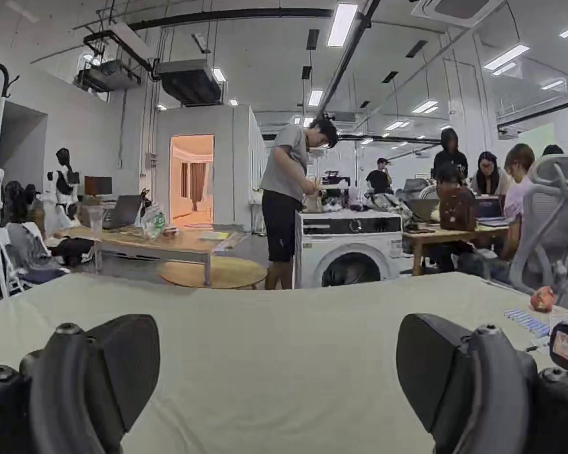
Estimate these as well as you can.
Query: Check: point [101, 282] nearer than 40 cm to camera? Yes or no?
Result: no
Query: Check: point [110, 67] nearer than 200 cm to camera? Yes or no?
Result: no
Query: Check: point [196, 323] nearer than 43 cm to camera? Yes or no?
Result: no
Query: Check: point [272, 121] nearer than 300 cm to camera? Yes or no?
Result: no
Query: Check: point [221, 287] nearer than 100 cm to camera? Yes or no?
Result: no
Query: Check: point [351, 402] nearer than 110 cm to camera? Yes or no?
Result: yes
